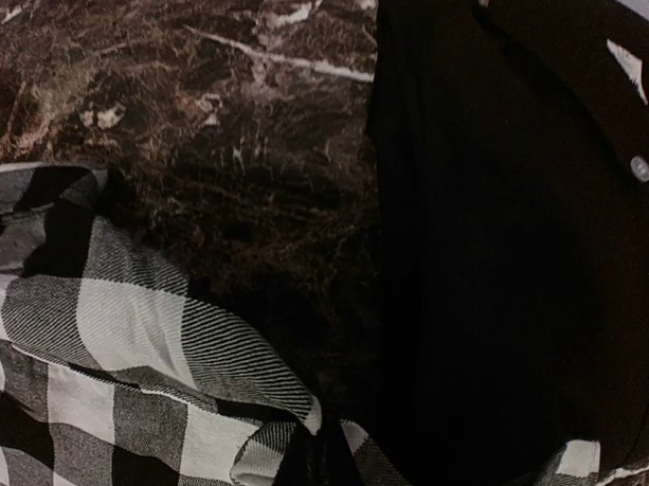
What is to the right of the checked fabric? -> A plain dark piece of fabric
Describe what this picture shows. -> A black and white checked piece of clothing and a plain dark piece of fabric with a button lie on a brown, marble-patterned surface.
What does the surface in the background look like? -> Dark brown with pale, marble-like streaks
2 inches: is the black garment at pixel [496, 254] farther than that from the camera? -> Yep.
